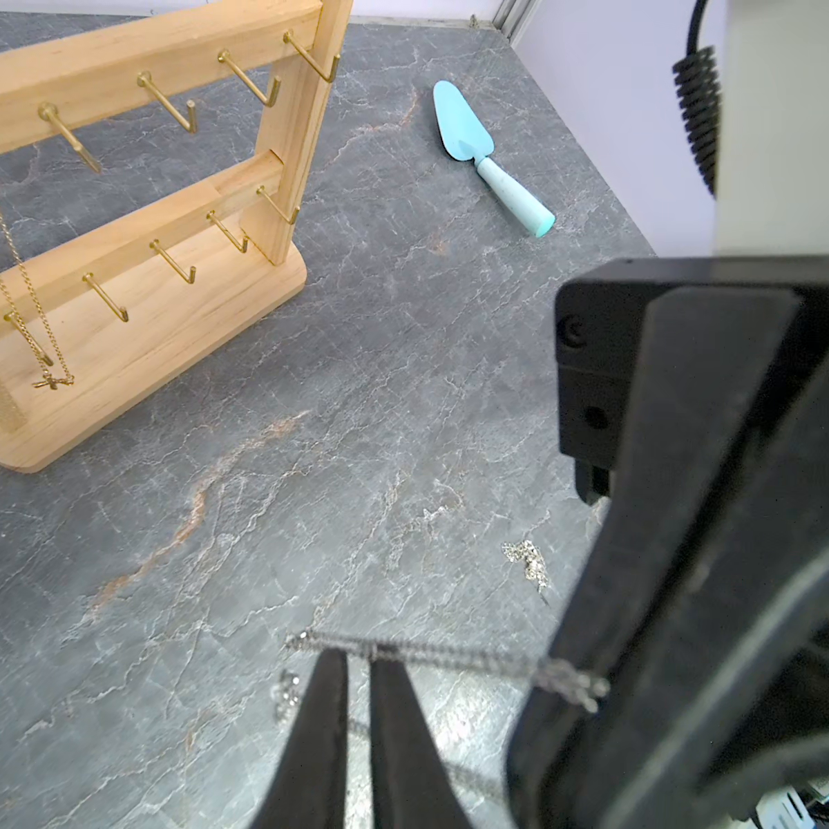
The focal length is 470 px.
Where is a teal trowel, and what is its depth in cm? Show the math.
Pixel: (465, 139)
Edges: (433, 95), (540, 236)
Size in the image = sqrt((540 - 433)**2 + (236 - 95)**2) = 177 px
Real size ~ 19.3 cm
Distance = focal length * real size / size in the image = 470 * 19.3 / 177 = 51.2 cm
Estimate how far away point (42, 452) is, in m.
0.273
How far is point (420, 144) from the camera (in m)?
0.509
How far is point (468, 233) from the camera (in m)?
0.480
